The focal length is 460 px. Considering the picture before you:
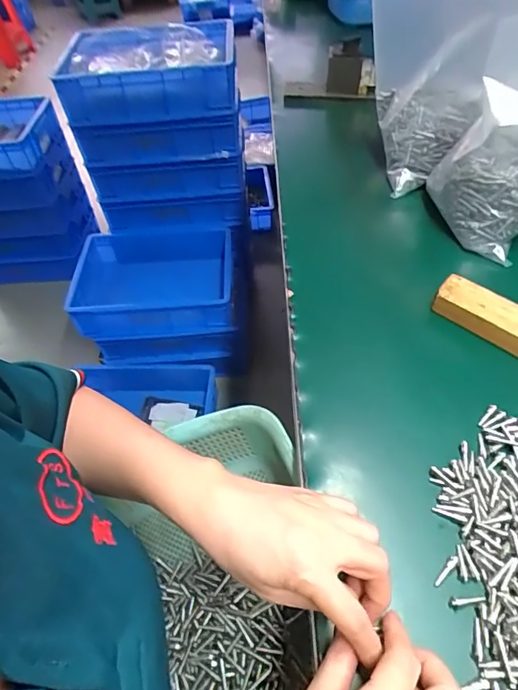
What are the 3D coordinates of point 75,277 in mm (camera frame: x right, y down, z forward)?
(-456, -167, 1139)

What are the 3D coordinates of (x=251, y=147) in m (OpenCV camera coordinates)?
(-0.029, -0.799, 1.852)

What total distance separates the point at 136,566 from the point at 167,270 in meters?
1.119

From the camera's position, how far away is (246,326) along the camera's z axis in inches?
48.84

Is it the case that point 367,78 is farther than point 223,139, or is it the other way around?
point 223,139

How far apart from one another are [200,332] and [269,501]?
2.987 feet

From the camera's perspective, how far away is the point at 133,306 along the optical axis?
1.109 m

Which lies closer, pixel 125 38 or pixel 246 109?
pixel 125 38

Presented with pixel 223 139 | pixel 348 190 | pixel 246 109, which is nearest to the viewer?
pixel 348 190

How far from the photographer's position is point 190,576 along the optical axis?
42.5cm

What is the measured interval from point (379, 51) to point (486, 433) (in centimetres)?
61.0

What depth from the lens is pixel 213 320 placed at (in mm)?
1153

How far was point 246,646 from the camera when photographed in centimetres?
38.2

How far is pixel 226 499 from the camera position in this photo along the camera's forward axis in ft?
0.969

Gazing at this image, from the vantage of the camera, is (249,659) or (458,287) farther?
(458,287)

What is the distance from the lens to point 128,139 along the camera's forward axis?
107.3 cm

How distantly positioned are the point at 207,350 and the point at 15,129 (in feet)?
3.131

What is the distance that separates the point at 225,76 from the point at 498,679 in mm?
1100

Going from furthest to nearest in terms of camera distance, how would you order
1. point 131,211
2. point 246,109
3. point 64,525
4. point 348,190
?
point 246,109 > point 131,211 > point 348,190 > point 64,525

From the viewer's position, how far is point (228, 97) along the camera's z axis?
3.433 ft

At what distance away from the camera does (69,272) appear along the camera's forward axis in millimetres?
1557

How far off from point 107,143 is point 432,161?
31.76 inches

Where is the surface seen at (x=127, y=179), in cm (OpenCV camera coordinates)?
(-33.3, -41.7, 115.5)
